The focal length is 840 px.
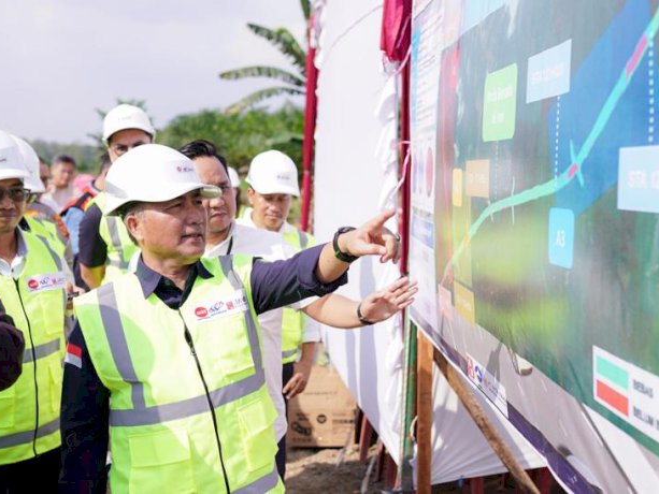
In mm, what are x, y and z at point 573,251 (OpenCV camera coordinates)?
(473, 9, 1625)

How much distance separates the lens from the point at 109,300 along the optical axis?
2366 millimetres

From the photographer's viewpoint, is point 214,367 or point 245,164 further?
point 245,164

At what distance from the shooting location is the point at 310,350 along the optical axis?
4314 millimetres

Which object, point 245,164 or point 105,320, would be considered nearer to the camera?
point 105,320

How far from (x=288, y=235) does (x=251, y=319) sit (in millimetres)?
2060

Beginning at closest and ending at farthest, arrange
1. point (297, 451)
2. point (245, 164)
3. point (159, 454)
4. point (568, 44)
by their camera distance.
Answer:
point (568, 44)
point (159, 454)
point (297, 451)
point (245, 164)

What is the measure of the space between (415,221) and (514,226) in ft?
4.36

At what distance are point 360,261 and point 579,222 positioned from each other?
3335 millimetres

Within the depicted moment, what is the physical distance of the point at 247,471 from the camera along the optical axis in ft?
7.65

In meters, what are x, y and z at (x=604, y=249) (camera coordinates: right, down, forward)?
(0.49, 0.00, 1.48)

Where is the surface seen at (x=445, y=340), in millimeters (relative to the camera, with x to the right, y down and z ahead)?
(391, 317, 2829)

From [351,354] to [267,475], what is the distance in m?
2.97

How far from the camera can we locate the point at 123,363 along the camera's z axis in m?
2.29

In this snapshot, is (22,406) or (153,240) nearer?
(153,240)

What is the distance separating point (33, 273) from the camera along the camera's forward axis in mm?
3348

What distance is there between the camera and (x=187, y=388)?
2.27 metres

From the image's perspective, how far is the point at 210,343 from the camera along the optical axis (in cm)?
232

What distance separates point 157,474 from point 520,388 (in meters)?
1.00

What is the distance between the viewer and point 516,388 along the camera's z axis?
207 centimetres

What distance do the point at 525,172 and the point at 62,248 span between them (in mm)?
2533

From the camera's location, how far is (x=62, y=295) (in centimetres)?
348

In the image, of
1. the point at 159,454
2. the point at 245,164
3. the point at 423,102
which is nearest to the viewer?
the point at 159,454
